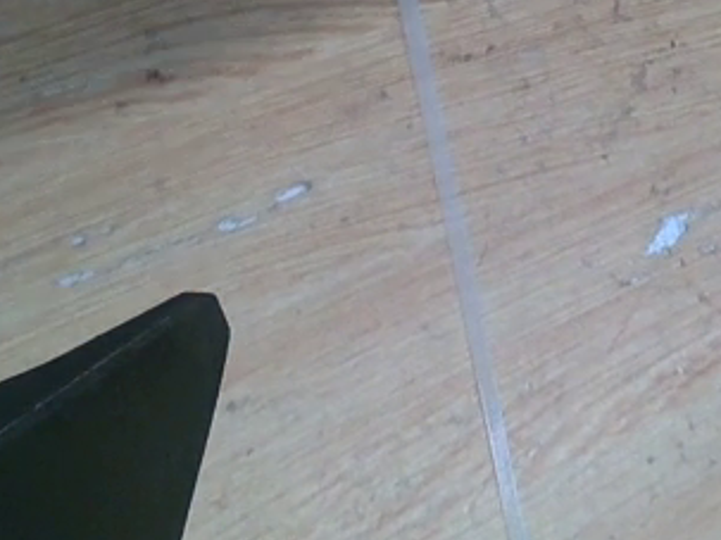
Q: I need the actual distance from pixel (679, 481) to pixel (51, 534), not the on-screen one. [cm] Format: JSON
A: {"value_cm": 21.8}
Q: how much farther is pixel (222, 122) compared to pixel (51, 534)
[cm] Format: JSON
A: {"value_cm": 12.6}
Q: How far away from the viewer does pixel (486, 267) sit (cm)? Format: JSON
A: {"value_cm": 24.7}
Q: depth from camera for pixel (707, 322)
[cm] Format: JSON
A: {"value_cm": 26.5}
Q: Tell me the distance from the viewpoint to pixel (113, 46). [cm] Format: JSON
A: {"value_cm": 21.8}
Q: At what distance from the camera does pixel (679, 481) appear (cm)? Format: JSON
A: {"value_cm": 27.4}
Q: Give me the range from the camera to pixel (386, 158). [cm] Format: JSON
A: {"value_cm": 23.6}
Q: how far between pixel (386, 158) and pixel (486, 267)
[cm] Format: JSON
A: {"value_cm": 4.0}
